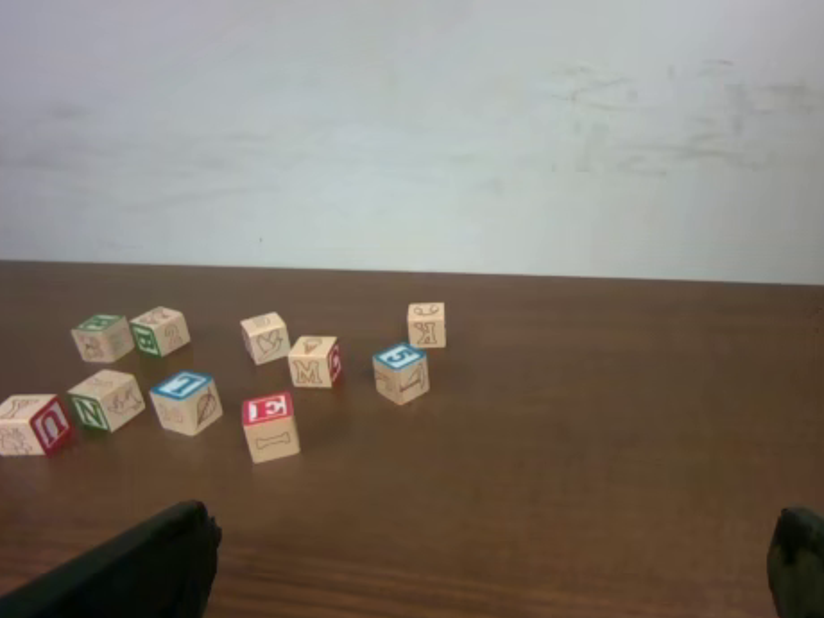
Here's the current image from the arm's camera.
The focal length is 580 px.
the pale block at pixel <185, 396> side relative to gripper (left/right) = left
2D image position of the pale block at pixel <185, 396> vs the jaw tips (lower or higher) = higher
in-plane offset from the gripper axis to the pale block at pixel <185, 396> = 207 mm left; 138 mm down
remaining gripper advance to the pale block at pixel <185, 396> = 261 mm
